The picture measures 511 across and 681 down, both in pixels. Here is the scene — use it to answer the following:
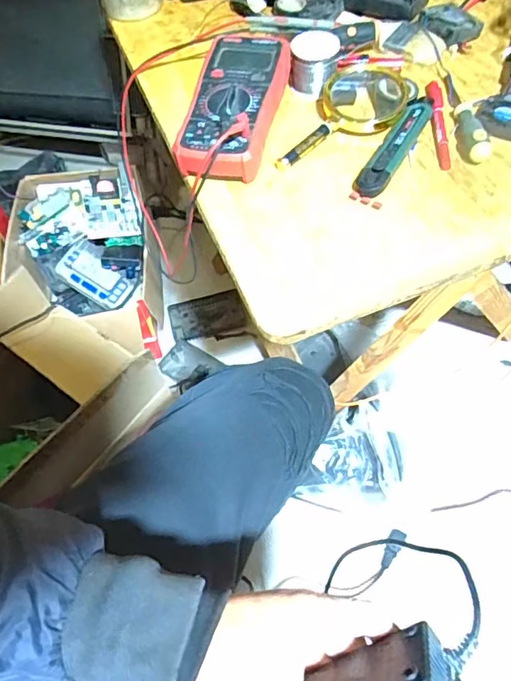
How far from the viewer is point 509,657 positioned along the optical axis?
768mm

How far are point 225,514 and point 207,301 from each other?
689 mm

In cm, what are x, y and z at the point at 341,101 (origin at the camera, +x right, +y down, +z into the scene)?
(9.6, -26.9, 57.3)

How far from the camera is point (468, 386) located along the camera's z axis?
0.988 m

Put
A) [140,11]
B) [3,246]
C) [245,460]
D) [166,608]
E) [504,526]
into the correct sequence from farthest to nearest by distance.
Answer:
1. [3,246]
2. [504,526]
3. [140,11]
4. [245,460]
5. [166,608]

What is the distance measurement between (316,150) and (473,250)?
0.642ft

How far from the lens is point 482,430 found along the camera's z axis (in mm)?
944

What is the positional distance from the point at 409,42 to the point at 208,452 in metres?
0.541

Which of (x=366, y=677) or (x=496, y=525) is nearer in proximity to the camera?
(x=366, y=677)

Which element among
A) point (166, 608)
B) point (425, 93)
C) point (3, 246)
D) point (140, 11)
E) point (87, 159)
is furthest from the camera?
point (87, 159)

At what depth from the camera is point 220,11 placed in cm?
68.4

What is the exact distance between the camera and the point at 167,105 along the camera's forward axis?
63.0 cm

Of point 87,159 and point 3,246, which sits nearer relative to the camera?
point 3,246

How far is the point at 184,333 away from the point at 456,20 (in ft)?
2.341

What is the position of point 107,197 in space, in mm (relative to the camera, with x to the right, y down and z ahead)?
(-291, -282, 1003)

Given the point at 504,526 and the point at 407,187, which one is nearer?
the point at 407,187

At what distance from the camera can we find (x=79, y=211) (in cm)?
100.5

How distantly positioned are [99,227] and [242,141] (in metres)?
0.576

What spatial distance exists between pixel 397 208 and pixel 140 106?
28.71 inches

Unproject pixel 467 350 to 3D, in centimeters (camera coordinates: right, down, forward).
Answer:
(42.3, 1.9, 101.6)

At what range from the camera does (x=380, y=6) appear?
656mm

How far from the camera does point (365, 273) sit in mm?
457

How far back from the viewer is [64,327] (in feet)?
2.436
